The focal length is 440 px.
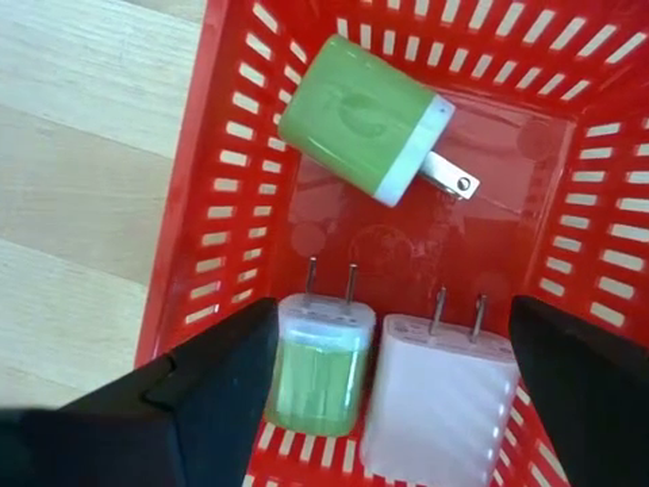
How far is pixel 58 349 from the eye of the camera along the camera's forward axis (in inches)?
6.78

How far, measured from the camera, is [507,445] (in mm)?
131

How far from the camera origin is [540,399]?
89 millimetres

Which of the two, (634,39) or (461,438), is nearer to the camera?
(634,39)

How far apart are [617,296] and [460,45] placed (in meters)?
0.077

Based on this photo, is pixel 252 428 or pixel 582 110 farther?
pixel 582 110

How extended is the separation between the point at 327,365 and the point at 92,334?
0.099 m

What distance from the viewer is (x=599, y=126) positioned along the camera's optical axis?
0.407 ft

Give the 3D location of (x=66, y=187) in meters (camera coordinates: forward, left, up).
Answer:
(0.164, 0.092, 0.020)

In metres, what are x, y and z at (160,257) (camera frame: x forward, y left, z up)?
(0.098, 0.035, -0.003)

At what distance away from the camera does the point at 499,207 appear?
0.466 feet

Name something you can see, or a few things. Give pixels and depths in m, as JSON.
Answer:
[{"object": "green adapter", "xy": [363, 117], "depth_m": 0.109}, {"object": "white adapter", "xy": [441, 394], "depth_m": 0.118}]

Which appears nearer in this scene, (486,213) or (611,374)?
(611,374)

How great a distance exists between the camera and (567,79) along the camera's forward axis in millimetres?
119

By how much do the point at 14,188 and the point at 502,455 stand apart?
0.191 m

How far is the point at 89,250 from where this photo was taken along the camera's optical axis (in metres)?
0.165

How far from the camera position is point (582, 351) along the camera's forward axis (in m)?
0.074

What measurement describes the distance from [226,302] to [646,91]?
0.124 meters
